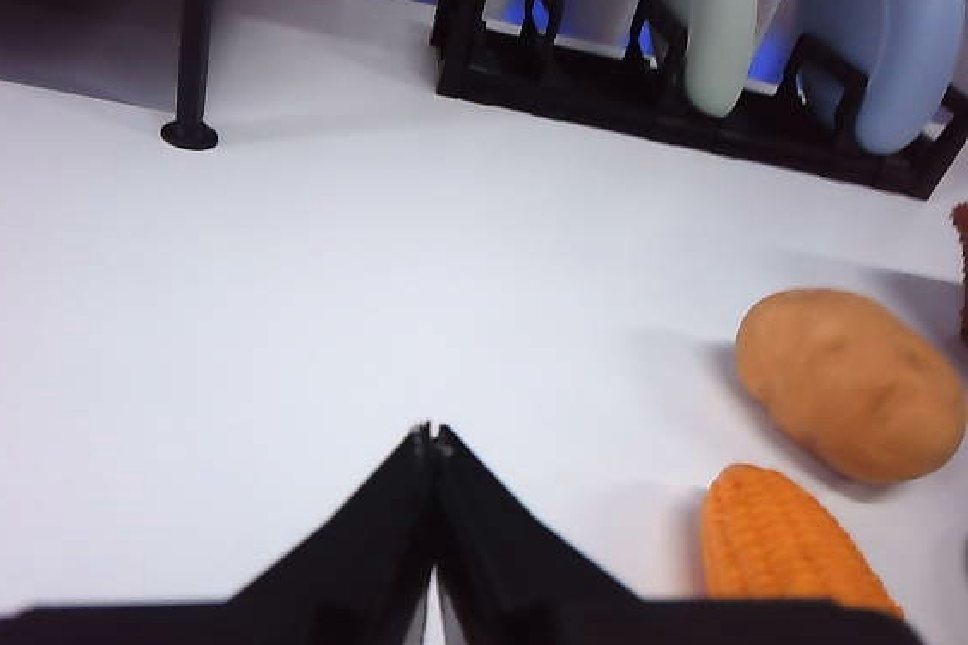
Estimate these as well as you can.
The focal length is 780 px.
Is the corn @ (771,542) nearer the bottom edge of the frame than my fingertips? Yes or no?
yes

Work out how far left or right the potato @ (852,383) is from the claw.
right: 15.3 centimeters

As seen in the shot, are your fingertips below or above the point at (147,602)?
above

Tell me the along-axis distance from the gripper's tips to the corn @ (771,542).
~7.2 centimeters

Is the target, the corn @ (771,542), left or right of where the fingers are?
right

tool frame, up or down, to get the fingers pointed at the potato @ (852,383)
down

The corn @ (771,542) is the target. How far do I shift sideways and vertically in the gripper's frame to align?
right: 9.8 centimeters / down: 7.4 centimeters

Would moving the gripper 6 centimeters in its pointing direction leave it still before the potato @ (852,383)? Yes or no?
yes

